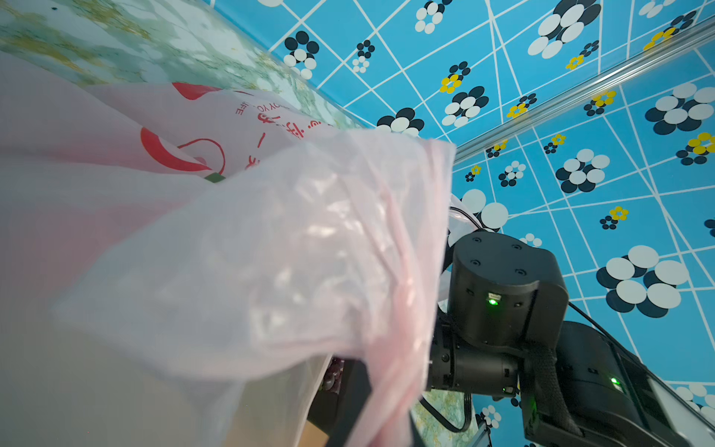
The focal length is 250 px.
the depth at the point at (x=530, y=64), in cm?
Looks like 60.7 centimeters.

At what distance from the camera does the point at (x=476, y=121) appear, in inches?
Maybe 29.9 inches.

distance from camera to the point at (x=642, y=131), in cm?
Approximately 60.3 centimeters.

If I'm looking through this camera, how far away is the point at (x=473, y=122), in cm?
Around 76.2 centimeters.

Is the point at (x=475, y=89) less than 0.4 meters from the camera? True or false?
false

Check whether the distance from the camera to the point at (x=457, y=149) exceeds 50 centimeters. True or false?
true

